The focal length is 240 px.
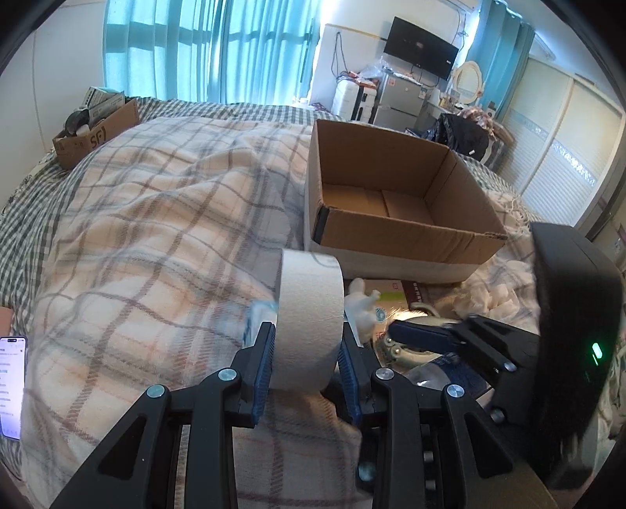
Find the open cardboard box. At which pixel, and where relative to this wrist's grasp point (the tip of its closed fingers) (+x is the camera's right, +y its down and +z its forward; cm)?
(395, 212), offset (14.1, -12.0, 21.2)

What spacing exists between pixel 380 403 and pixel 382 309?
16.4 centimetres

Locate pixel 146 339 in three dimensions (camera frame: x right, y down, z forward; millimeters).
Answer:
(-89, 40, 111)

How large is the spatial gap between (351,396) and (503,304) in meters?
0.251

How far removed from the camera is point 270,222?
265 mm

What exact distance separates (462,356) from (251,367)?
13.5 cm

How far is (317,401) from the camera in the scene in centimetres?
14.0

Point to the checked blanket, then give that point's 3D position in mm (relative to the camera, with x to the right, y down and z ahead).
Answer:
[157,243], at (-125, -21, 177)

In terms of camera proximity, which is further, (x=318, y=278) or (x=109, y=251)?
(x=109, y=251)

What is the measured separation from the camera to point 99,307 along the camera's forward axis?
0.111 m

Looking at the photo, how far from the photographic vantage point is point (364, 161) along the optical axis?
0.325m

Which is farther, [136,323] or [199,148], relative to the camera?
[199,148]

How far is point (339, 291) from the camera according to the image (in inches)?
4.36

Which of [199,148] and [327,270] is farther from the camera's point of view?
[199,148]

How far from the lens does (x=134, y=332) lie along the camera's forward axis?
110 mm

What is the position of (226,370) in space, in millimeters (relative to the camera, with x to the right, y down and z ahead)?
(-29, 38, 80)

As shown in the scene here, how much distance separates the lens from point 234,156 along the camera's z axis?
11.69 inches

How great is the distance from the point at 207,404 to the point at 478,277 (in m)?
0.358

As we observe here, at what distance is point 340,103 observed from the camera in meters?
1.628
